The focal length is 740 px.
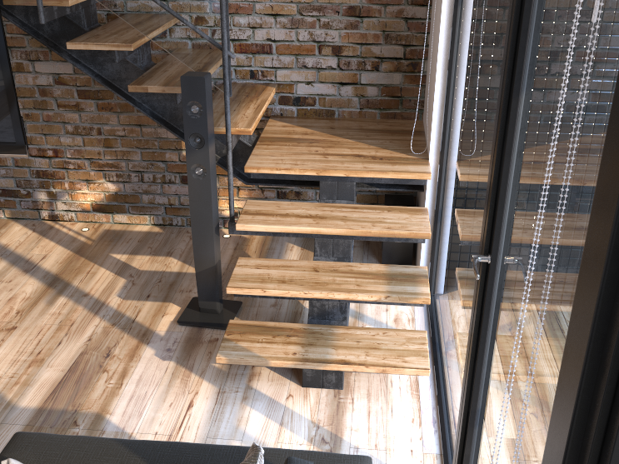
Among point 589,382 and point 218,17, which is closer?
point 589,382

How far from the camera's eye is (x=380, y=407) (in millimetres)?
3035

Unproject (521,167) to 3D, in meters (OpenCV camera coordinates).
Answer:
(0.50, -0.15, 1.77)

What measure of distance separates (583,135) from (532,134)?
412mm

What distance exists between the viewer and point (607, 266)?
0.92 metres

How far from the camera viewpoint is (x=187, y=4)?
10.4 ft

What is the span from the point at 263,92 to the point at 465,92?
1.50 meters

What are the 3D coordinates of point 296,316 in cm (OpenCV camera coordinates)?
(-7, 43, 370)

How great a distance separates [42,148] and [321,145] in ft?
6.09

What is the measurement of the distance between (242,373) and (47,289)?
4.39ft

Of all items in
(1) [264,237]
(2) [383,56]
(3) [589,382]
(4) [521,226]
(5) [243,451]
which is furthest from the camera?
(1) [264,237]

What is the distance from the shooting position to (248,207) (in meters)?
3.55

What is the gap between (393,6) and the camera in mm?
4032

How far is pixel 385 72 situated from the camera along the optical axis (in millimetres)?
4178

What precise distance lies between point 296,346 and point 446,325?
0.64 m

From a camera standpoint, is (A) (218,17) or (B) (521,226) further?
(A) (218,17)

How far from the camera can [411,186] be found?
12.9ft

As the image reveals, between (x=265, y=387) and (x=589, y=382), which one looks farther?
(x=265, y=387)

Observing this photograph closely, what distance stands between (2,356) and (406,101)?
2514 millimetres

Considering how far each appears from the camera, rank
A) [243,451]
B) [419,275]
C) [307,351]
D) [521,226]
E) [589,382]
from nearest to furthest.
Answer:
[589,382], [521,226], [243,451], [307,351], [419,275]

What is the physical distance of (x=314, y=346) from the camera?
3120mm

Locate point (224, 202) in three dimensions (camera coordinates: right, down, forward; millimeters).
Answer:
(-527, -185, 4595)

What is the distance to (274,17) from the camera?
4.12 m
